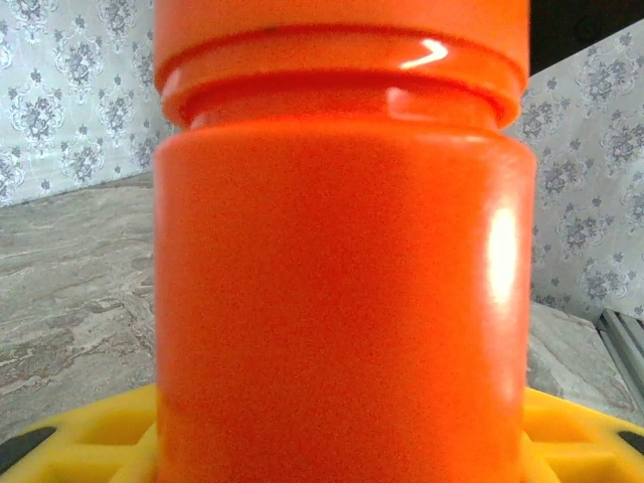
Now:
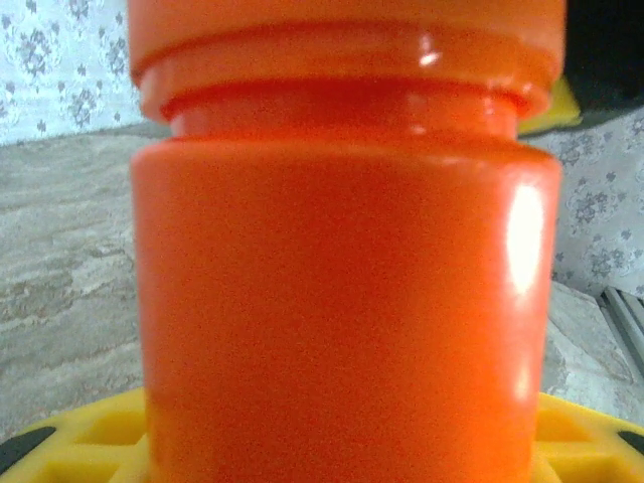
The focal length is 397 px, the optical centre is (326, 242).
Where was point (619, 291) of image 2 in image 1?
[617, 313]
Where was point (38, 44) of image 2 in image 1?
[42, 110]
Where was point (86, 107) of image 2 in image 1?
[87, 163]
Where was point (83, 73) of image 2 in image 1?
[84, 133]
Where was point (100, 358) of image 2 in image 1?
hidden
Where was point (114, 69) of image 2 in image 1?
[113, 126]
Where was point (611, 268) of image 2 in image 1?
[607, 290]
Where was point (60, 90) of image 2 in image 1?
[63, 149]
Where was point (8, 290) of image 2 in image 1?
[12, 351]
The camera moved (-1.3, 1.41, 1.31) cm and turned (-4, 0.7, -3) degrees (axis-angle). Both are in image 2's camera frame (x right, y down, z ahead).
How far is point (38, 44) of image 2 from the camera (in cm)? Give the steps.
Same point in image 1: (42, 110)
Lens distortion: small
Corrected for the turn = (42, 110) rotated by (4, -0.7, 3) degrees = (35, 62)
Shift in y = 62 - 44 = 18 px
Pixels from centre = 62 - 242 = -180 px
Depth = (focal length × move down - pixels from centre × move ahead) / shift = (397 × 1.41 - (-180) × 1.31) / 18 = (559.77 - (-235.8)) / 18 = 795.57 / 18 = 44.2 cm
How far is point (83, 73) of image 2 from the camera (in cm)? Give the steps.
Same point in image 1: (84, 133)
Lens distortion: small
Corrected for the turn = (84, 133) rotated by (4, -0.7, 3) degrees = (79, 88)
Shift in y = 88 - 73 = 15 px
Pixels from centre = 88 - 242 = -154 px
Depth = (focal length × move down - pixels from centre × move ahead) / shift = (397 × 1.41 - (-154) × 1.31) / 15 = (559.77 - (-201.74)) / 15 = 761.51 / 15 = 50.8 cm
